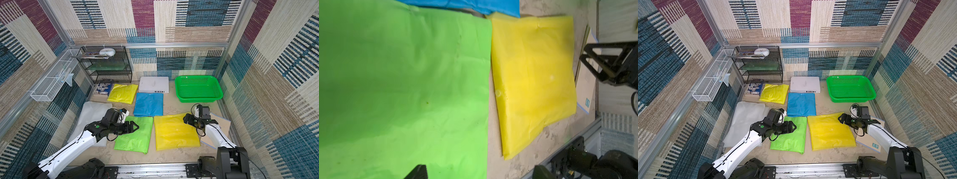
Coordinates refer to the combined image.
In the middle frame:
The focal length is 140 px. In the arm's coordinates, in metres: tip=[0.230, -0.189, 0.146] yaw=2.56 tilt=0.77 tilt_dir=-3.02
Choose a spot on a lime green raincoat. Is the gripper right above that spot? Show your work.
Lime green raincoat: pixel (384, 78)
Where the gripper would land: (436, 135)
Error right in the image ≈ -0.053 m
Error up in the image ≈ 0.064 m
Image right, in the arm's axes = (cos(yaw), sin(yaw)) = (cos(2.56), sin(2.56)) = (-0.836, 0.549)
Image up, in the arm's axes = (-sin(yaw), cos(yaw)) = (-0.549, -0.836)
Move = error right × image right + error up × image up = -0.053 × (-0.836, 0.549) + 0.064 × (-0.549, -0.836) = (0.009, -0.083) m
Goal = tip + move = (0.230, -0.189) + (0.009, -0.083) = (0.239, -0.272) m
Distance to move = √(0.009² + (-0.083)²) = 0.083 m
Lined up (within 0.02 m)? 0.083 ≥ 0.02, so no
